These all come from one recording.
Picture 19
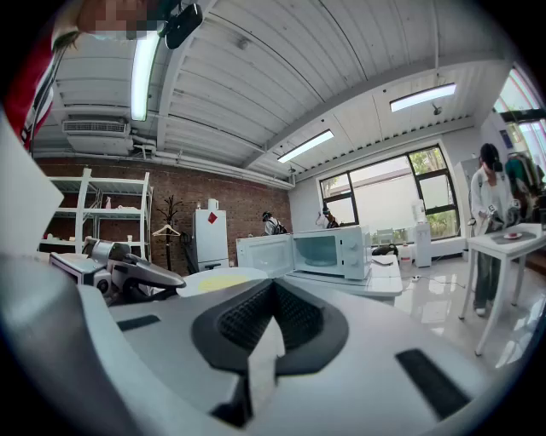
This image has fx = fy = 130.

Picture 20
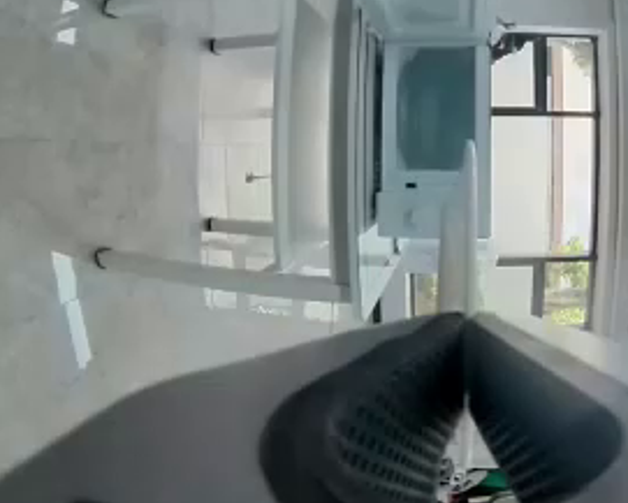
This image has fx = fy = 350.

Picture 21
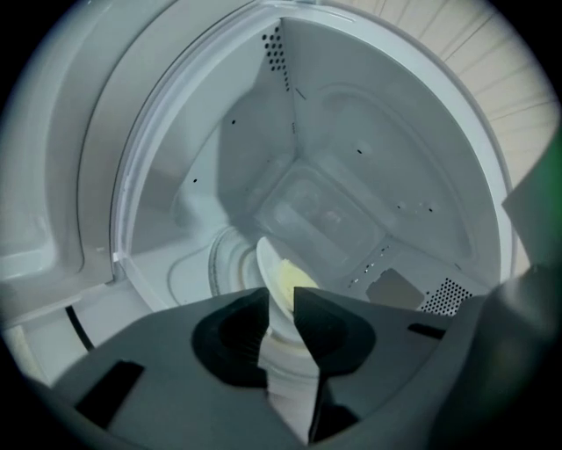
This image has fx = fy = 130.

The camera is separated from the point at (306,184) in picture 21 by 0.27 metres.
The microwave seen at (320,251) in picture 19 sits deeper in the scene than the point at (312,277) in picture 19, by 0.26 metres.
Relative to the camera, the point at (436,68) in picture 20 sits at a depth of 0.58 metres.
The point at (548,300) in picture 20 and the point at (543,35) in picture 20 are 2.77 metres apart.
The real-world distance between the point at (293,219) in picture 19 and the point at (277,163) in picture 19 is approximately 1.76 metres.
